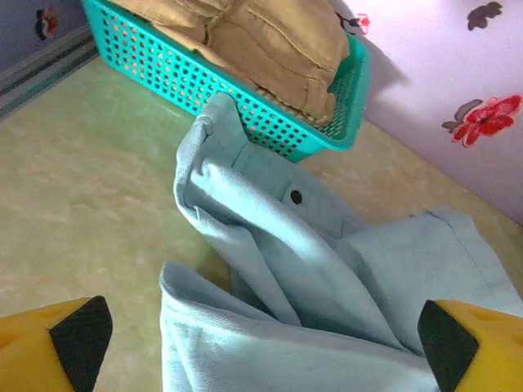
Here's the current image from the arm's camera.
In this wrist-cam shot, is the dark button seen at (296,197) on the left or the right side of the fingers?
right
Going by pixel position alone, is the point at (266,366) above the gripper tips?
no
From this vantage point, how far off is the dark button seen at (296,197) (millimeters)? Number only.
412
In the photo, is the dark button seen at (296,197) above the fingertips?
yes
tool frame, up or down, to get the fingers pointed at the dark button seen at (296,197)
down
